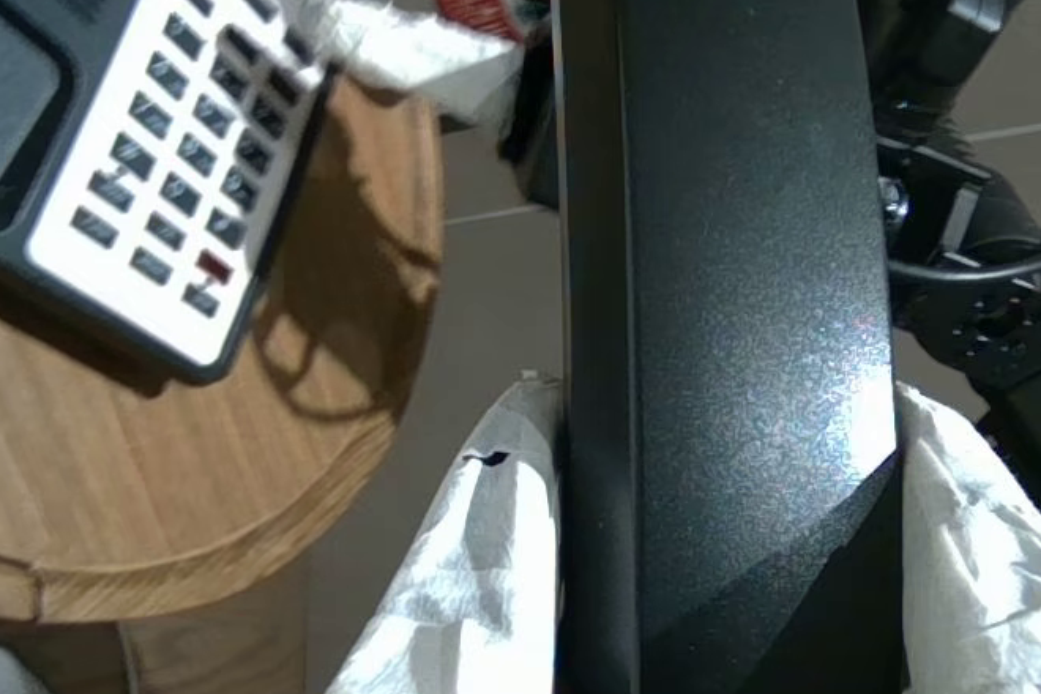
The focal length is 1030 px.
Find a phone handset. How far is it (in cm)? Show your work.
Pixel: (720, 407)
Opposite edges: (568, 433), (894, 435)
Size in the image = sqrt((894 - 568)^2 + (435 - 433)^2) = 326 px
True size ≈ 3.2 cm
Distance from the camera = focal length * true size / size in the image = 1030 * 3.2 / 326 = 10.1 cm
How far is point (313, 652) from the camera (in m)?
1.323
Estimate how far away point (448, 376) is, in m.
1.262
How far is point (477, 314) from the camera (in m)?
1.256
